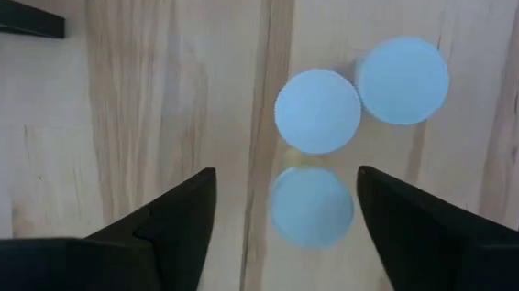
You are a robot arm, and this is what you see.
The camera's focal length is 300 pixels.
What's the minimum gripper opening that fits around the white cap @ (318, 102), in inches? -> Approx. 1 in.
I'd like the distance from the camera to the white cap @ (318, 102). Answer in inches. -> Approx. 4 in.
